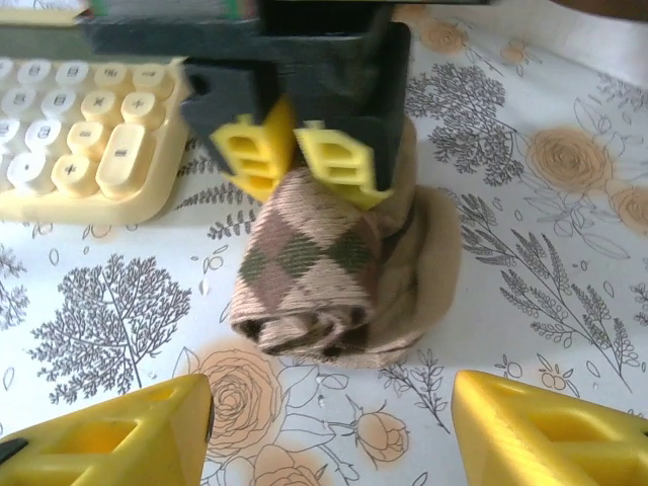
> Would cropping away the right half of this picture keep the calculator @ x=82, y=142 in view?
yes
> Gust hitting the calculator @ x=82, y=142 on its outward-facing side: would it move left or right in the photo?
right
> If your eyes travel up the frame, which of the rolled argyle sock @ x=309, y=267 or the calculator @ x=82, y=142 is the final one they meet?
the calculator
